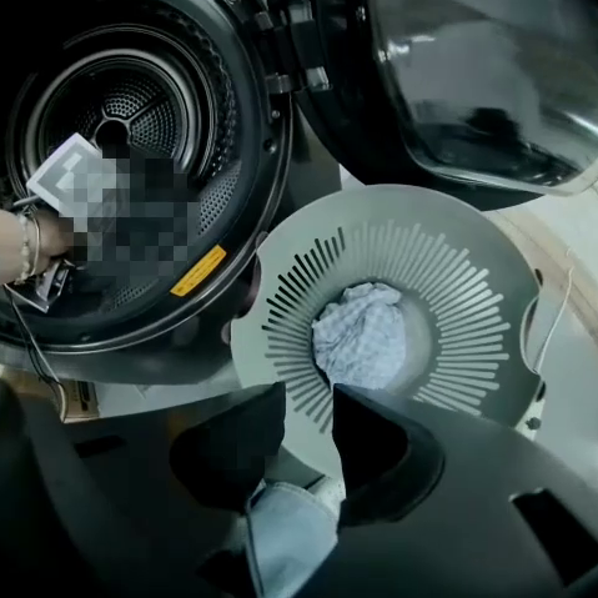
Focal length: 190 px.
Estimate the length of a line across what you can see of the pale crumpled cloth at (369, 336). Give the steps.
True span ≈ 20.4 cm
Edge pixels: (312, 336), (405, 336)
Span in pixels = 405 − 312 = 93 px
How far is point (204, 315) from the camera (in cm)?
32.0
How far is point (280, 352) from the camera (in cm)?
27.4
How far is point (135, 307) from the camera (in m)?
0.223
